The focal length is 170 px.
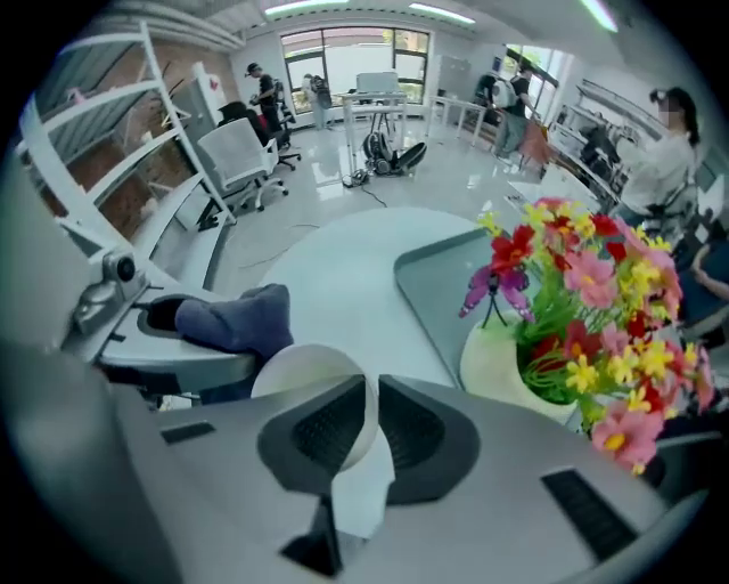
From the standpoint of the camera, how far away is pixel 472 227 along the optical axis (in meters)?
0.284

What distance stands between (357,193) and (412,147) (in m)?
0.782

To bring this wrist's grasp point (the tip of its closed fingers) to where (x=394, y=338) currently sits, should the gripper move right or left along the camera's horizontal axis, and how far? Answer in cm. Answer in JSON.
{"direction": "right", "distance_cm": 3.5}

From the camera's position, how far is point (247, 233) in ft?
4.110

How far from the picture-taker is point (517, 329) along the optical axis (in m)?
0.111

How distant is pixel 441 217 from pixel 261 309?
0.318 meters

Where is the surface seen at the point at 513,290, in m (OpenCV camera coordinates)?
(0.066, 0.001, 0.067)

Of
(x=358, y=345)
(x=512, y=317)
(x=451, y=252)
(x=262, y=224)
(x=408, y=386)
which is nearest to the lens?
(x=408, y=386)

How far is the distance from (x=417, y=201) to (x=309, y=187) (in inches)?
41.95

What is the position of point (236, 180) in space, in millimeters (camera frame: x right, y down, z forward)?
(-1123, -904, 1096)

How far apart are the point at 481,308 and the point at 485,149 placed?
3676 millimetres

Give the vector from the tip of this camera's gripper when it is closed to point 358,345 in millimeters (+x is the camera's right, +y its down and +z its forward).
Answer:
(-7, 12, 86)

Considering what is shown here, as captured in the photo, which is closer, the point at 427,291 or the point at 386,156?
the point at 427,291

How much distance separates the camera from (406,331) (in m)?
0.197

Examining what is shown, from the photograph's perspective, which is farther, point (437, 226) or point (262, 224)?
point (262, 224)

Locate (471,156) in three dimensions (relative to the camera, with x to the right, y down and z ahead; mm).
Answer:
(1481, -1937, 1965)

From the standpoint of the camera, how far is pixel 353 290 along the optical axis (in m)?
0.229

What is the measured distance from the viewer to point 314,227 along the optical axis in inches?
48.73

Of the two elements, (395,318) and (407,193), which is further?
(407,193)

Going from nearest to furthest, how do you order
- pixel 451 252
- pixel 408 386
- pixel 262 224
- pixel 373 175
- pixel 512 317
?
pixel 408 386
pixel 512 317
pixel 451 252
pixel 262 224
pixel 373 175

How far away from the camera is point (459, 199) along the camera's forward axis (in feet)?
4.618

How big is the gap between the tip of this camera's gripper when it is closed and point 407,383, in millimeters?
32

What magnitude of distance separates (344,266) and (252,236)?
4.622ft

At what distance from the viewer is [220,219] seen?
1133 mm

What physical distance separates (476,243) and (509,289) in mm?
237

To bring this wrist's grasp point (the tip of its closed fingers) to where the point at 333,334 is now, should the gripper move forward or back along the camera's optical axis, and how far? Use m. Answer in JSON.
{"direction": "forward", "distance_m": 0.094}

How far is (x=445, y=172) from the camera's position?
1.653 meters
